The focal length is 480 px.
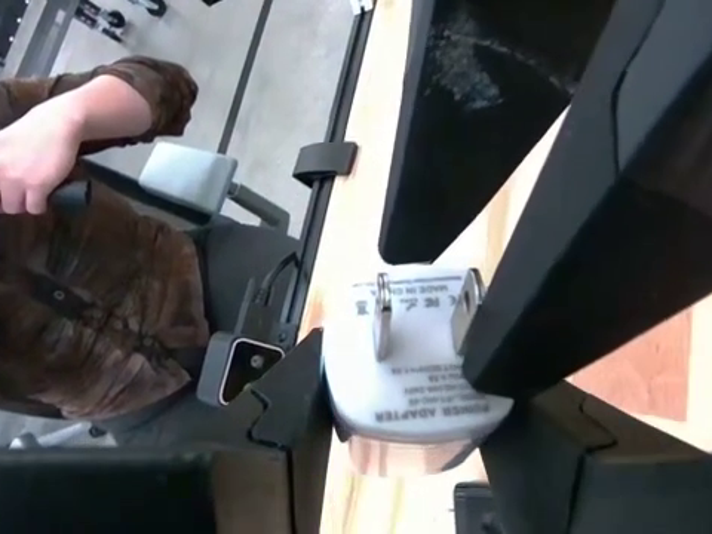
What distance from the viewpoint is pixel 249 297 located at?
331mm

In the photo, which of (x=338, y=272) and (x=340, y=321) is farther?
(x=338, y=272)

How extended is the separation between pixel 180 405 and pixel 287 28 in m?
1.771

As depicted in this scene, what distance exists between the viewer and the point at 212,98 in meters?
2.230

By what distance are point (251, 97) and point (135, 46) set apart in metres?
1.459

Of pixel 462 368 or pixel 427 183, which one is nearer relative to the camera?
pixel 462 368

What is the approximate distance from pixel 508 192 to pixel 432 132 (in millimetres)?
203

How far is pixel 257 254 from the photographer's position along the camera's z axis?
706 millimetres

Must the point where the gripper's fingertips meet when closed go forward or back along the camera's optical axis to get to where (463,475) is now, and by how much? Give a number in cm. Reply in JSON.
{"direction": "forward", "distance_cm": 13.7}

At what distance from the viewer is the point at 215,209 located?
30.01 inches

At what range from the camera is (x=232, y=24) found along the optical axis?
91.53 inches

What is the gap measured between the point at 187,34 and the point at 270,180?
54.58 inches

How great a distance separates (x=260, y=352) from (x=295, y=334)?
3.4 centimetres

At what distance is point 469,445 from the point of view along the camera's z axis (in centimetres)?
7.6

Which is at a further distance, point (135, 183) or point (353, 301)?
point (135, 183)

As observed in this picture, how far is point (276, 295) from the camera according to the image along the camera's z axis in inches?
13.73

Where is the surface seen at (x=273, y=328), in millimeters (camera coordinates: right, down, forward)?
(-57, 43, 337)

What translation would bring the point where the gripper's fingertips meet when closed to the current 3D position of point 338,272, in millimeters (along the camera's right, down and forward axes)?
(-23, -15, 231)

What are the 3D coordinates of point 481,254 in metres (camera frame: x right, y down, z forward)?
(0.072, -0.007, 0.279)

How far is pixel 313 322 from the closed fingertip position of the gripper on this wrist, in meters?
0.236

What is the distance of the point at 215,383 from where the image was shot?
0.303 m

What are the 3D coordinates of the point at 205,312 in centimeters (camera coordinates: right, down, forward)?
(-23.0, 6.9, 73.6)

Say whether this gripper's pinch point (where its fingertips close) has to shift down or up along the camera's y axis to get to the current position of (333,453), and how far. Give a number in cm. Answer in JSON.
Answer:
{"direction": "down", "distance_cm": 9.5}

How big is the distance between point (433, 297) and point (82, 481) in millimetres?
54

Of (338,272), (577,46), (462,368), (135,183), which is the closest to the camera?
(462,368)

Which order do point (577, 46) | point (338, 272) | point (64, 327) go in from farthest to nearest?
point (64, 327) > point (338, 272) > point (577, 46)

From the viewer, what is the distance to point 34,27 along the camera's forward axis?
108.04 inches
